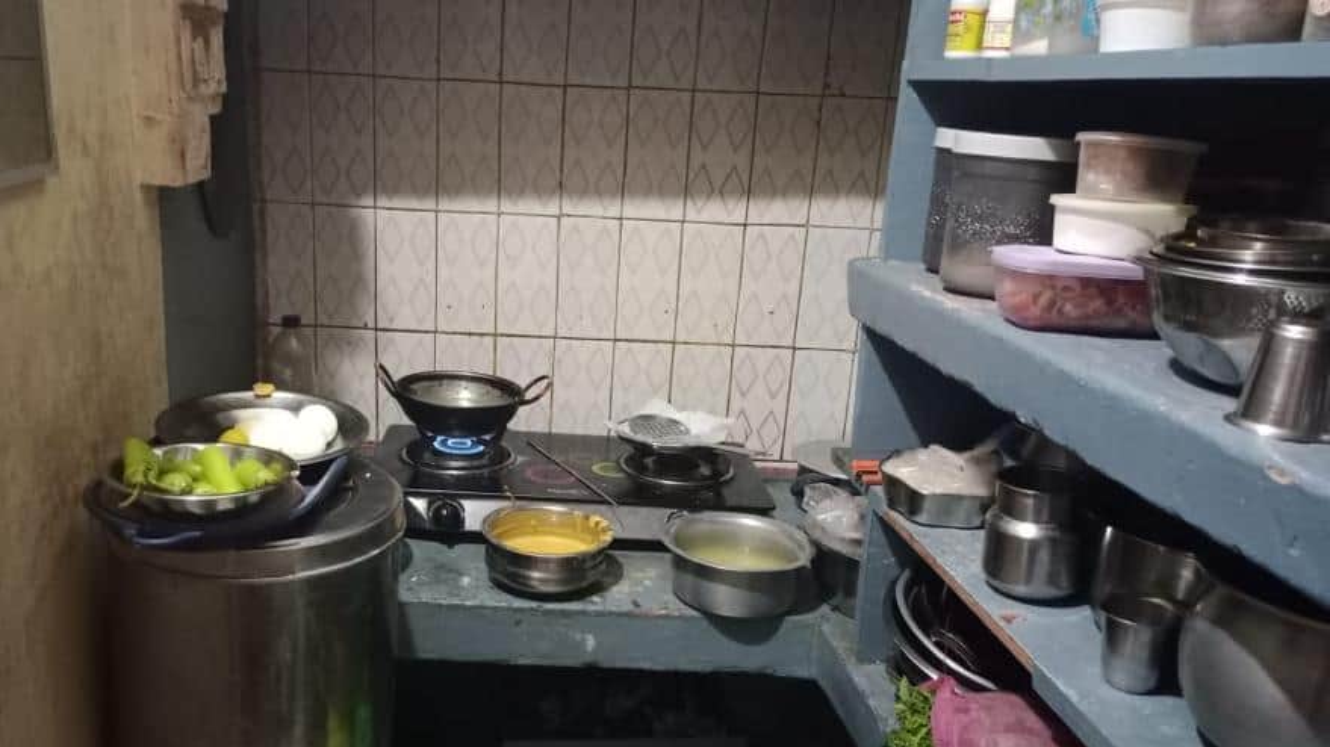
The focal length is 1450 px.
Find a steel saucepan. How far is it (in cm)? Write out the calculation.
Pixel: (462, 399)
Edges: (388, 393), (543, 396)
Size in pixels = √((543 - 388)² + (396 - 393)²) = 155 px
Physical size ≈ 26.5 cm
Distance from the camera = focal length · physical size / size in pixels = 1450 · 26.5 / 155 = 247.9 cm
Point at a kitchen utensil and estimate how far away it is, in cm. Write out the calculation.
Pixel: (251, 410)
Edges: (159, 415), (366, 424)
Size in pixels = √((366 - 159)² + (424 - 415)²) = 207 px
Physical size ≈ 29.9 cm
Distance from the camera = focal length · physical size / size in pixels = 1450 · 29.9 / 207 = 209.4 cm
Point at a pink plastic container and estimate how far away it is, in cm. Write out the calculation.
Pixel: (1070, 292)
Edges: (996, 274), (1150, 309)
Size in pixels = √((1150 - 996)² + (309 - 274)²) = 158 px
Physical size ≈ 17.5 cm
Distance from the camera = focal length · physical size / size in pixels = 1450 · 17.5 / 158 = 160.6 cm
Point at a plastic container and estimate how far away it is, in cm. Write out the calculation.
Pixel: (1000, 201)
Edges: (946, 288), (1040, 136)
Size in pixels = √((1040 - 946)² + (288 - 136)²) = 179 px
Physical size ≈ 21.7 cm
Distance from the camera = focal length · physical size / size in pixels = 1450 · 21.7 / 179 = 175.8 cm
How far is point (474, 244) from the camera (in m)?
2.698
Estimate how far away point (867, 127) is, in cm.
264.0
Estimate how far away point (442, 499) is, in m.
2.328
